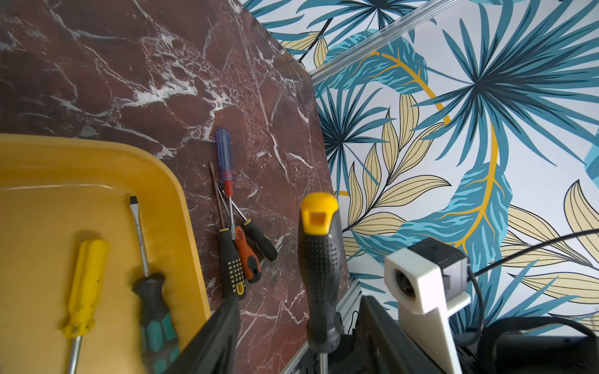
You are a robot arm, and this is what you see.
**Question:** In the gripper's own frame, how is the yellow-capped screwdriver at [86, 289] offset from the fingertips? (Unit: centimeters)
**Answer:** The hand-frame displacement from the fingertips to the yellow-capped screwdriver at [86, 289] is 16.9 cm left, 5.5 cm down and 5.1 cm forward.

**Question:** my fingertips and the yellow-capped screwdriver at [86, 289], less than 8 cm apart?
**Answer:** nope

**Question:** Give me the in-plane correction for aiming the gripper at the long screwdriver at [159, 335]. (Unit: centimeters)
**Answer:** To line the gripper up with the long screwdriver at [159, 335], it should move 12.9 cm left and 11.5 cm down.

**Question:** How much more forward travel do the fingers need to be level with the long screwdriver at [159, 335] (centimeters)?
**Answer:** The long screwdriver at [159, 335] lies ahead of the gripper tips, along the gripper axis, by 5.2 cm.

